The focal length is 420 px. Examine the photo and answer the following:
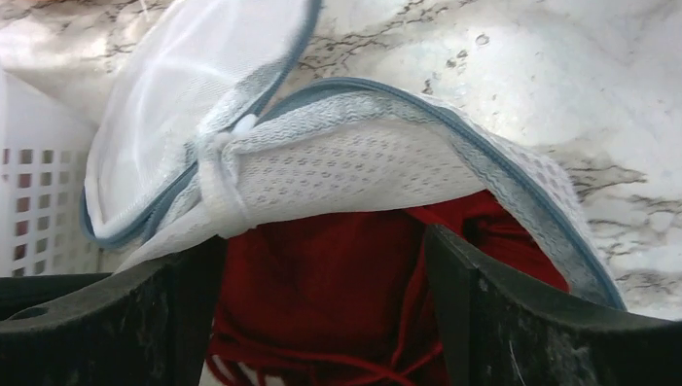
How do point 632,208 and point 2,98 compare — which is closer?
point 2,98

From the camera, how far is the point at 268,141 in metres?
0.111

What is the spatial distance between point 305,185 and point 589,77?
163mm

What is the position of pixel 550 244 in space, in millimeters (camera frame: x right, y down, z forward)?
(55, 13, 110)

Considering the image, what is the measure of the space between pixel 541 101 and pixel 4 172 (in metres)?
0.230

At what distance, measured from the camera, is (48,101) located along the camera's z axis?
7.53 inches

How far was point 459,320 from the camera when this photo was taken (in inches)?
4.31

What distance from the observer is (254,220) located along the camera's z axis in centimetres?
11.5

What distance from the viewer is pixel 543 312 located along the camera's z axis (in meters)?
0.072

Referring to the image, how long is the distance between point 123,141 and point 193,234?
76mm

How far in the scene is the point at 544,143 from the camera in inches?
8.07

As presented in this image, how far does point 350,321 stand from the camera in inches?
8.22

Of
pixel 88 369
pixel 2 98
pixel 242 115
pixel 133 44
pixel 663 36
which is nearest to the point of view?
pixel 88 369

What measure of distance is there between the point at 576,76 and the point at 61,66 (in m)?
0.298

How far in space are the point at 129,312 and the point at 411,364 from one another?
6.00 inches

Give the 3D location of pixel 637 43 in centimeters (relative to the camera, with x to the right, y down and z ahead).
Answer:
(14.0, -7.0, 19.4)

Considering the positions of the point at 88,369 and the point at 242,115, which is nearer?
the point at 88,369

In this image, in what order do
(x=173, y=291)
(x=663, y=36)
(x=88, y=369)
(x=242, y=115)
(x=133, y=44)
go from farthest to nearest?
(x=133, y=44), (x=663, y=36), (x=242, y=115), (x=173, y=291), (x=88, y=369)

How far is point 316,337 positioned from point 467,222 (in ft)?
0.304

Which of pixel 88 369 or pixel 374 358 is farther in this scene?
pixel 374 358

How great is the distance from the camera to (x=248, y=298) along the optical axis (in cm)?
20.9

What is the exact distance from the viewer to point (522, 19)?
0.670 feet

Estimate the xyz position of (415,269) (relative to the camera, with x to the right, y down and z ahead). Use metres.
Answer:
(0.036, 0.037, 0.202)
